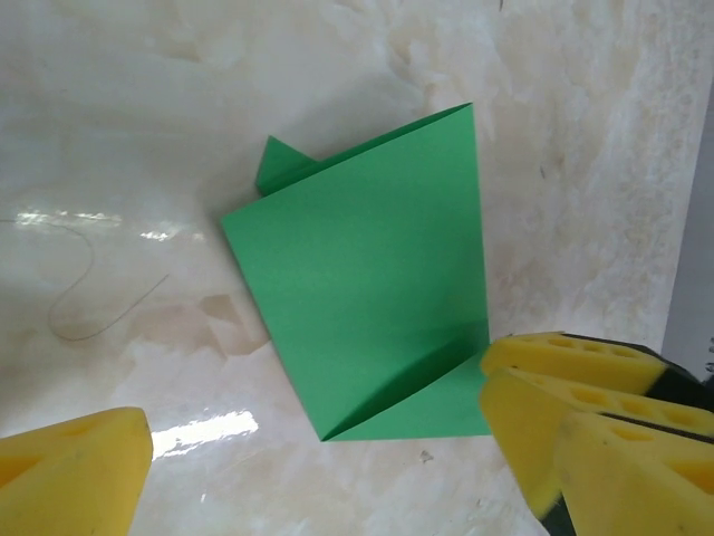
[INFO] gripper-frame in-plane fingertip move to the green paper sheet at pixel column 358, row 250: right 0.2 cm; up 1.6 cm
[INFO] the green paper sheet at pixel column 358, row 250 depth value: 14.1 cm
